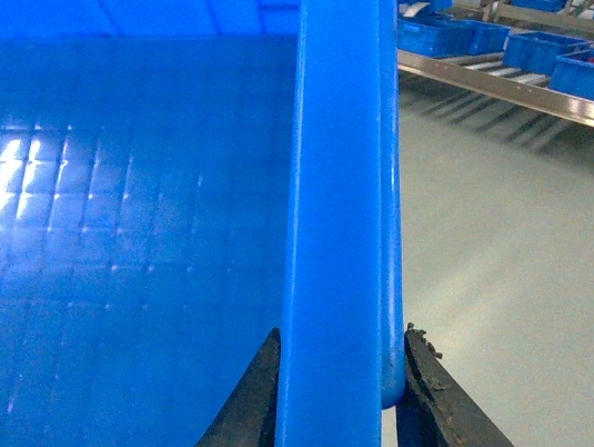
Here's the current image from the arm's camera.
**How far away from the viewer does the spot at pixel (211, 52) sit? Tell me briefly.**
The depth is 27.5 centimetres.

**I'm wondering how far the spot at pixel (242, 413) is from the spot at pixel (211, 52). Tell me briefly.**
Looks like 25.2 centimetres.

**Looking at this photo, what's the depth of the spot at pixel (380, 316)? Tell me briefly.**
7.4 centimetres from the camera.

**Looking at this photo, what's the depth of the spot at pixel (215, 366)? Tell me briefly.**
I'd estimate 22.1 centimetres.

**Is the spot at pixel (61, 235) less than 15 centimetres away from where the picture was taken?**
No.

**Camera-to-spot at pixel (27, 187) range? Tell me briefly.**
The spot at pixel (27, 187) sits about 26.3 centimetres away.

